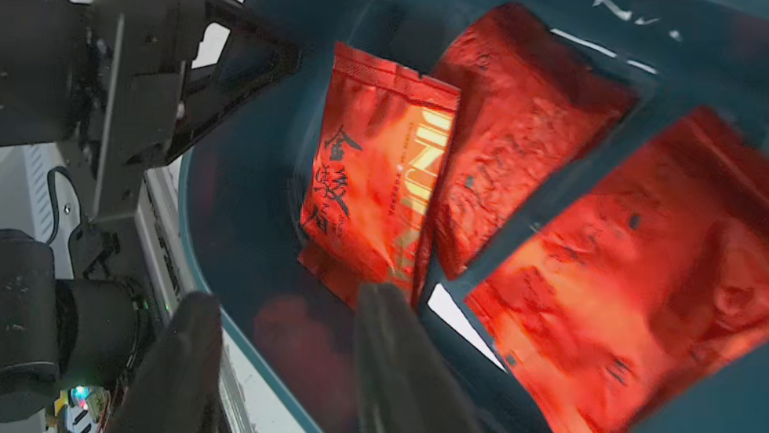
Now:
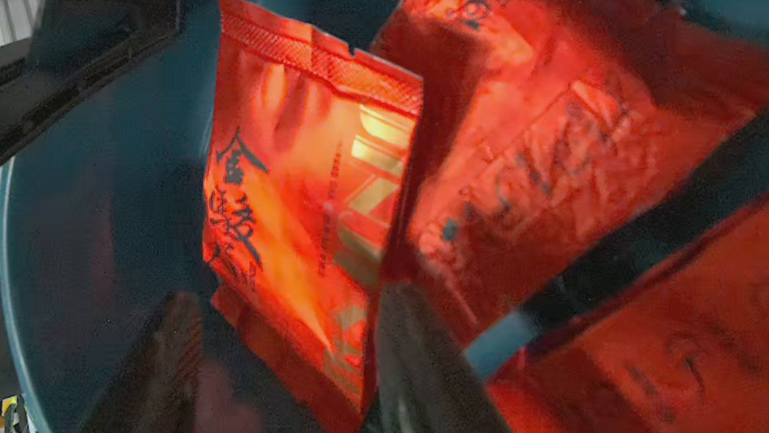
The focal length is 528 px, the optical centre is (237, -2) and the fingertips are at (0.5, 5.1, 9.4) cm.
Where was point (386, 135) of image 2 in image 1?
[438, 123]
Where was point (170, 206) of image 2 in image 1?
[269, 197]
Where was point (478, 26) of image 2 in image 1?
[485, 69]
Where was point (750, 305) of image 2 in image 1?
[617, 204]
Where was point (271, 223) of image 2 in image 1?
[360, 183]
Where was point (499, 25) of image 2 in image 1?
[496, 68]
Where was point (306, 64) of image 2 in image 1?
[390, 85]
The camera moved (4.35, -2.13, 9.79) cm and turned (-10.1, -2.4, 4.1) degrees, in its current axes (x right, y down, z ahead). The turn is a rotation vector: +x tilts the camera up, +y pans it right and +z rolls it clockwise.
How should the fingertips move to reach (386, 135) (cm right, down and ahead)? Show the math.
Match in image 1: (438, 123)
Lens distortion: small
With the camera's turn undone = (438, 123) rotated by (10.1, 2.4, -4.1) degrees = (464, 14)
Disparity in y = 14 − 135 = -121 px
Pixels from centre = 14 − (-2) = 16 px
Depth = (focal length × move down − pixels from centre × move ahead) / disparity = (528 × (-2.13) − 16 × 9.79) / (-121) = (-1124.64 − 156.64) / (-121) = -1281.28 / (-121) = 10.6 cm
Right of the camera ≈ 3.0 cm
Down from the camera ≈ 2.6 cm
Offset = (right, down, depth) − fingertips = (3.0, 2.6, 10.6) − (0.5, 5.1, 9.4) = (2.5, -2.5, 1.2) cm
If I closed now, would that point be between the fingertips? no
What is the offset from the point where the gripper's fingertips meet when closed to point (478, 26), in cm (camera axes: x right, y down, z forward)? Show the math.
Match in image 1: (485, 69)
Lens distortion: small, but non-square pixels can throw off triangulation
Depth ≈ 10.9 cm
Right of the camera = (x − centre x) × depth / focal length = (478 − 237) × 10.9 / 528 = 5.0 cm
Down from the camera = (y − centre y) × depth / focal length = (26 − (-2)) × 10.9 / 528 = 0.6 cm
Offset = (right, down, depth) − fingertips = (5.0, 0.6, 10.9) − (0.5, 5.1, 9.4) = (4.5, -4.5, 1.5) cm
If I closed now, would that point be between the fingertips? no
